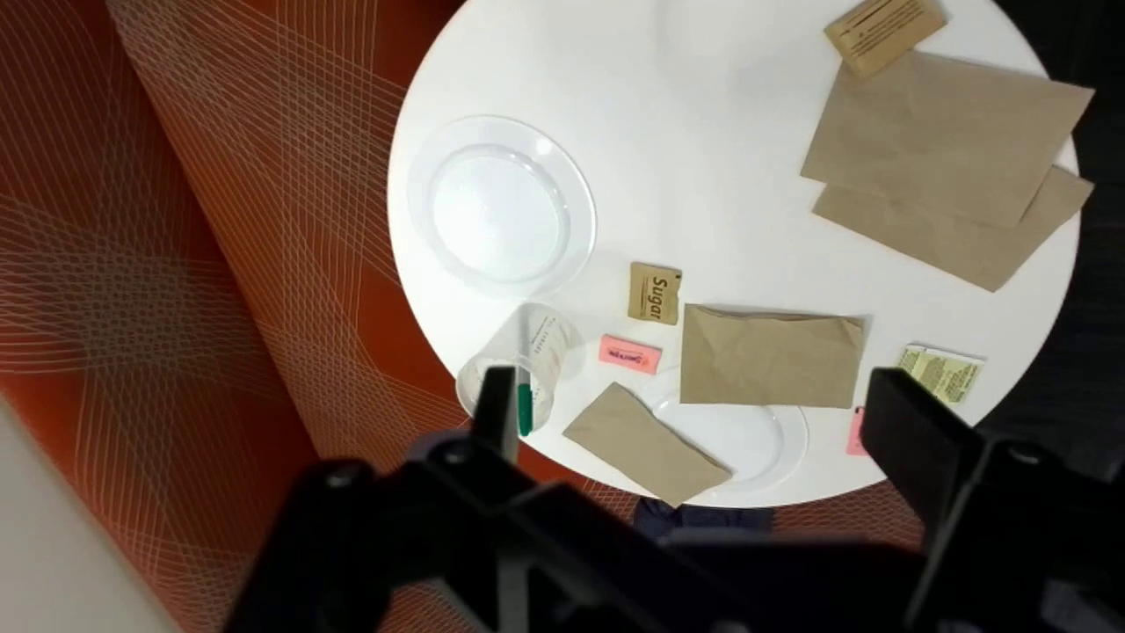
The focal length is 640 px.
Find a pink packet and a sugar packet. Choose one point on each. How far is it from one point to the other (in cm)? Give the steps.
Pink packet: pixel (629, 353), depth ≈ 66.8 cm
Sugar packet: pixel (655, 293), depth ≈ 61.9 cm
Offset in the image plane ≈ 6.4 cm
Depth offset = 66.8 − 61.9 = 4.9 cm
Distance = √(offset in the image plane² + depth offset²) = √(6.4² + 4.9²) = 8.1 cm
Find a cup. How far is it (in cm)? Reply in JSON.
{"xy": [547, 344], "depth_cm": 65.5}
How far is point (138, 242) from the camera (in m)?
1.044
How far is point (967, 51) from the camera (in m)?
0.452
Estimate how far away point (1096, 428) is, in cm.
140.3
